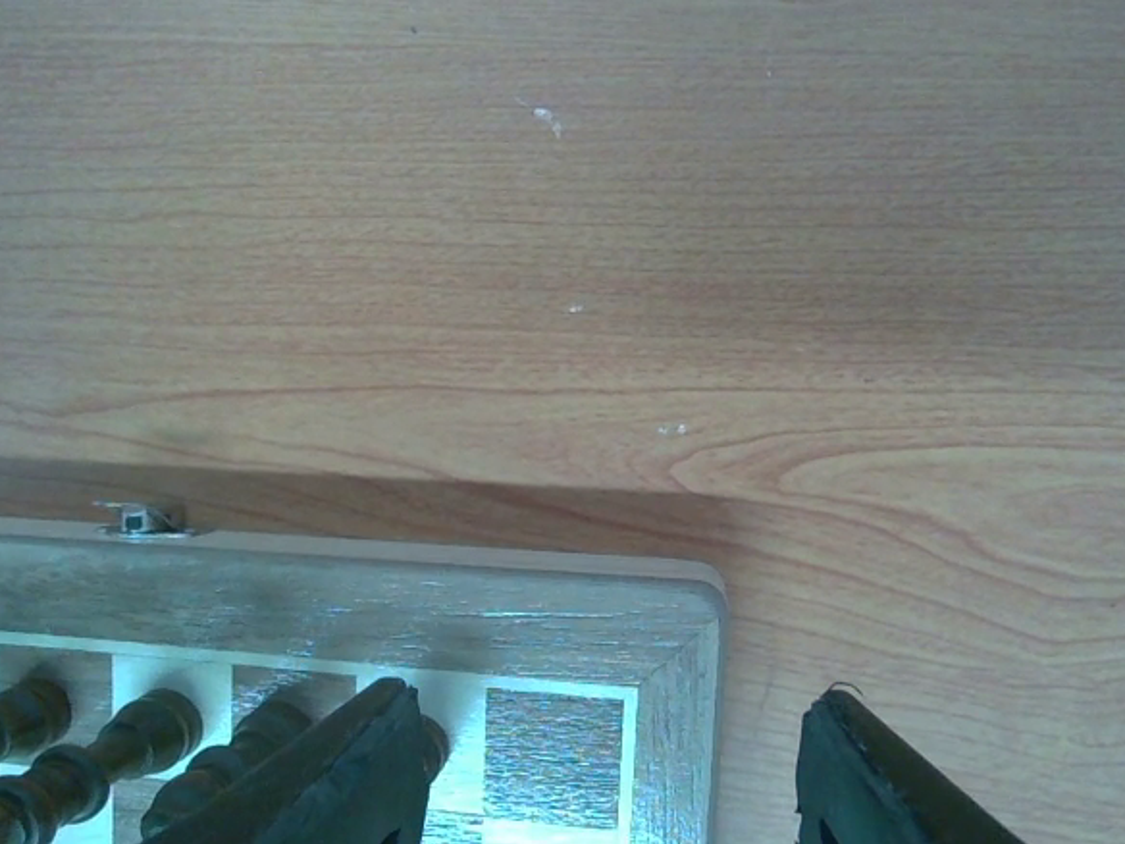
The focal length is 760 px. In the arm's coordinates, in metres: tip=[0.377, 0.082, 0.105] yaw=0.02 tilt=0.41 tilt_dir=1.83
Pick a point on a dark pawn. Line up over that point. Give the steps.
Dark pawn: pixel (276, 721)
Where the gripper would land: (651, 604)
Offset right in the image ~ -0.084 m
Offset up in the image ~ -0.028 m
Image right, in the arm's axes = (cos(yaw), sin(yaw)) = (cos(0.02), sin(0.02)) = (1.000, 0.020)
Image up, in the arm's axes = (-sin(yaw), cos(yaw)) = (-0.020, 1.000)
Move = offset right * image right + offset up * image up = -0.084 * (1.000, 0.020) + (-0.028) * (-0.020, 1.000) = (-0.083, -0.030) m
New position = tip + move = (0.377, 0.082) + (-0.083, -0.030) = (0.294, 0.052) m
Length of the move = sqrt((-0.083)**2 + (-0.030)**2) = 0.088 m
Lined up to begin with (within 0.02 m)? 0.088 >= 0.02, so no
